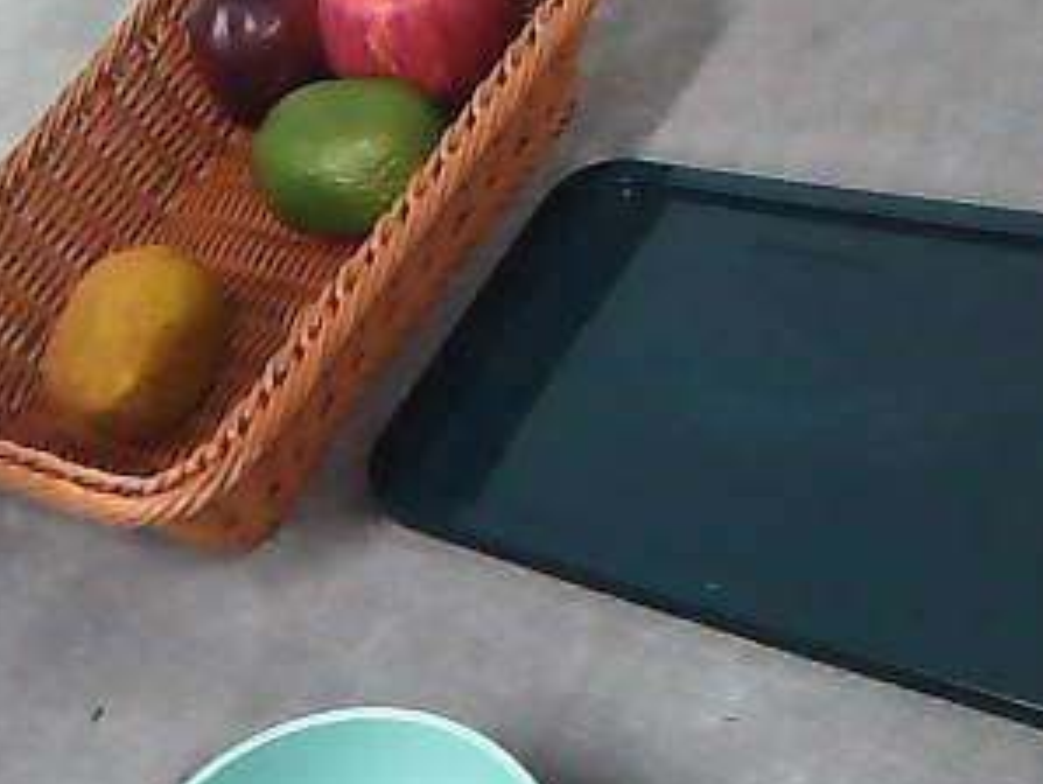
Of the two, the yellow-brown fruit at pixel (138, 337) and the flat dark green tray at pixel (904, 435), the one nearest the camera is the flat dark green tray.
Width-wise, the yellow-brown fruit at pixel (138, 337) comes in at 2 in.
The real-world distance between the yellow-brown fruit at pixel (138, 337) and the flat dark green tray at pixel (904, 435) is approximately 10 in.
